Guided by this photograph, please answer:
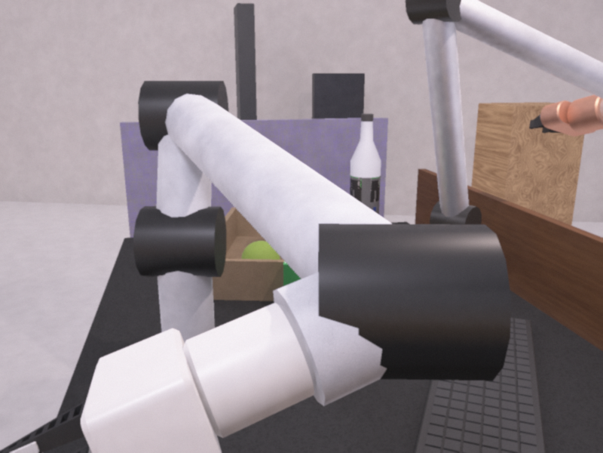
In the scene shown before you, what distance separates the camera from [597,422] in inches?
24.75

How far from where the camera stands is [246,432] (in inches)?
24.08

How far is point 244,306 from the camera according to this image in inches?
37.14

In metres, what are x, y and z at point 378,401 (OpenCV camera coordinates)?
(0.096, 0.218, 0.670)

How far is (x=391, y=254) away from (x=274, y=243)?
136 millimetres

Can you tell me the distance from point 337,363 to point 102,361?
0.140 meters

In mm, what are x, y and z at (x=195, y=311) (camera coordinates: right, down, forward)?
(-140, 112, 711)

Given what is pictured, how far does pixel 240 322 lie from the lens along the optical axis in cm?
30.0

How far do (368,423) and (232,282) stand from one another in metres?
0.413

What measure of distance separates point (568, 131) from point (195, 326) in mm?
895

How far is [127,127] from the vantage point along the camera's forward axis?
147.5 cm

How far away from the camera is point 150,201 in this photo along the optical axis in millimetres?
1540

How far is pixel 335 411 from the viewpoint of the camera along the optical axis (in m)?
0.649

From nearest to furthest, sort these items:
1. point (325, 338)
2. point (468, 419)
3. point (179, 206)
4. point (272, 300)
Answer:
point (325, 338) → point (468, 419) → point (179, 206) → point (272, 300)

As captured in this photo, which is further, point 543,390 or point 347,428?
point 543,390

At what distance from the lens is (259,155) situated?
475mm

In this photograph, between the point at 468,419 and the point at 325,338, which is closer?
the point at 325,338
